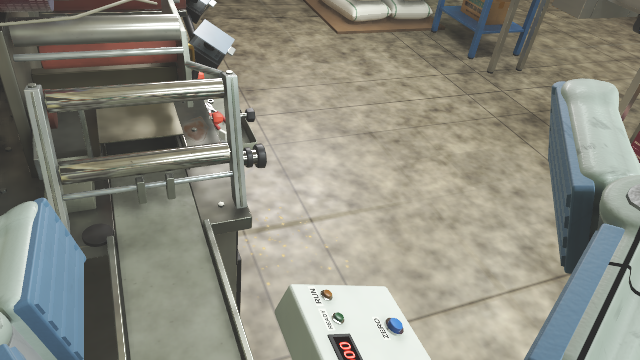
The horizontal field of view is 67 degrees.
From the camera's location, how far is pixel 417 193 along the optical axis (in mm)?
2382

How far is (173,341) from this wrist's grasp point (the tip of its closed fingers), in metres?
0.718

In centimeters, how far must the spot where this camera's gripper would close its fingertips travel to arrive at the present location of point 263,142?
247.6

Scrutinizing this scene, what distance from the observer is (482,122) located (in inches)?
119.30

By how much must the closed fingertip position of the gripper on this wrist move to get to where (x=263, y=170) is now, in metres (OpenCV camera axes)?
(-0.272, -0.046, 2.259)

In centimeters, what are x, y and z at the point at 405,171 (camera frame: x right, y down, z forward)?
(44.3, -4.4, 251.7)

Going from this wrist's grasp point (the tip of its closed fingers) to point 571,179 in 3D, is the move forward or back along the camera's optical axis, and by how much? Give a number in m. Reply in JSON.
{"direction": "back", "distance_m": 0.040}

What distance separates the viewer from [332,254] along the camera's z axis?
1993mm

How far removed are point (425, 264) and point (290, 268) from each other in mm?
561

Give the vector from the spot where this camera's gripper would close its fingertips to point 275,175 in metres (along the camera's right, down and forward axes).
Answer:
(-0.211, -0.021, 2.238)

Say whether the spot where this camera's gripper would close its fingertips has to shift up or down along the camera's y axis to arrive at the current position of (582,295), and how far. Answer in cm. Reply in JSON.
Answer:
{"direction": "down", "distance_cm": 1.7}

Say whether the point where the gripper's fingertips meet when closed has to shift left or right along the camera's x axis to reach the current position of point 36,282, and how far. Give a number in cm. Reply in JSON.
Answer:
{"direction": "left", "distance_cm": 5.3}

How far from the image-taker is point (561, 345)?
0.062 m

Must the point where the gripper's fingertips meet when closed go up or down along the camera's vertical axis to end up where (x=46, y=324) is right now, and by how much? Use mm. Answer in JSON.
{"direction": "down", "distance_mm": 29}

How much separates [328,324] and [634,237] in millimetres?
702

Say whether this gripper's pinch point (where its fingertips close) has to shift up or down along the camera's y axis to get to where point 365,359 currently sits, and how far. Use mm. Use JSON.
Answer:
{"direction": "down", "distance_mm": 265}

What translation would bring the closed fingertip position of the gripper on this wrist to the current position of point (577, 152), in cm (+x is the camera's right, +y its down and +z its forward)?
(5.4, -0.5, -3.5)

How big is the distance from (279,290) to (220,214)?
881mm

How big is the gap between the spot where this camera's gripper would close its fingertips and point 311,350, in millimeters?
628

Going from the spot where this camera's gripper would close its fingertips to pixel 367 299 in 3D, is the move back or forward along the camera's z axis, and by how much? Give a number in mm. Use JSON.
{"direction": "forward", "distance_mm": 709}
